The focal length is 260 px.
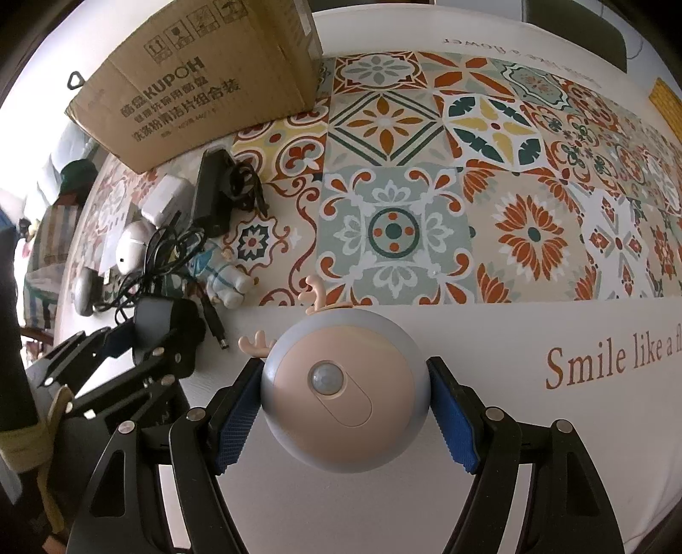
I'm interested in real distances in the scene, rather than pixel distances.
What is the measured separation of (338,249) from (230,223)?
86mm

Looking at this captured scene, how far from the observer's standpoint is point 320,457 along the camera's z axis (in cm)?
8.4

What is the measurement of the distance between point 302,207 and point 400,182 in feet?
0.214

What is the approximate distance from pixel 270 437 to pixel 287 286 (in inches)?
3.59

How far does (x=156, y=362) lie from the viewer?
3.98 inches

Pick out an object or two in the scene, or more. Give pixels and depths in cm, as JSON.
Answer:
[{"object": "patterned tablecloth", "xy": [469, 170], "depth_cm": 14.7}]

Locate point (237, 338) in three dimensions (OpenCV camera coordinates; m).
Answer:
(-0.066, 0.027, 0.151)

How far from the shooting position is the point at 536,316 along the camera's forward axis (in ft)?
0.392

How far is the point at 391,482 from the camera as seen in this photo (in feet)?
0.378

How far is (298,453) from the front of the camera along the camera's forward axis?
3.42 inches

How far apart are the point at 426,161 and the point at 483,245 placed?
6.9 cm

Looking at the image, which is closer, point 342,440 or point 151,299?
point 342,440

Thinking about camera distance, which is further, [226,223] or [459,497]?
[226,223]

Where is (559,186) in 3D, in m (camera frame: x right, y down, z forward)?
(0.155, -0.078, 0.131)

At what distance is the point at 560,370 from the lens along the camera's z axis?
0.109 meters

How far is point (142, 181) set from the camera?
0.739ft

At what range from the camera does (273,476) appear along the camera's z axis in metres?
0.127

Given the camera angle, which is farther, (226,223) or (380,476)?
(226,223)
